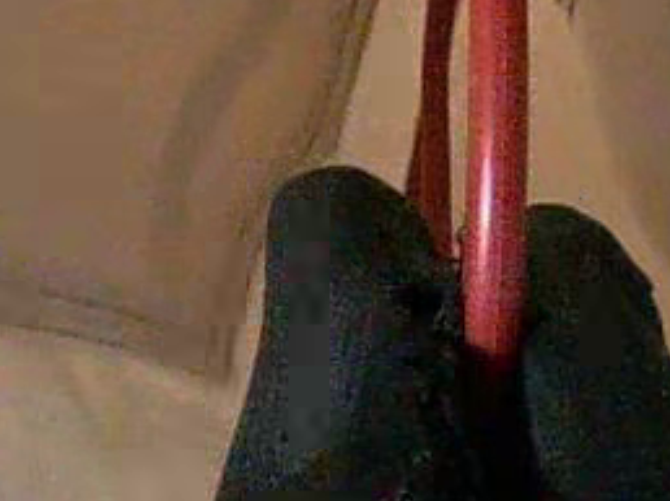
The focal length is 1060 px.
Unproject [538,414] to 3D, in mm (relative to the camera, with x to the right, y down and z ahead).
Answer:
(12, 10, 64)

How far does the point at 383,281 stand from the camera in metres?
0.07

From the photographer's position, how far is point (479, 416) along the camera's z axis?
0.219 ft

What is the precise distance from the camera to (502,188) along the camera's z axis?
70 millimetres

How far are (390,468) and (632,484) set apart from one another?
0.045 feet

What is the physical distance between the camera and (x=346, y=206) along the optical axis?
0.08 metres

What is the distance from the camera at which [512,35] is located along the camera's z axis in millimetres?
73

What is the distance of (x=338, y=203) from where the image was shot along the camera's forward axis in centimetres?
8.2

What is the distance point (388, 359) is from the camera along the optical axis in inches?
2.64

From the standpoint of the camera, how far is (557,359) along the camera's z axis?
0.07 m

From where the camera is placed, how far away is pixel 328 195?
8.4 cm

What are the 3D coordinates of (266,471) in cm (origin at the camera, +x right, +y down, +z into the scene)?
(-0.4, 1.3, 6.5)

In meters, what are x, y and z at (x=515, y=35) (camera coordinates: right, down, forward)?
(0.013, -0.015, 0.073)
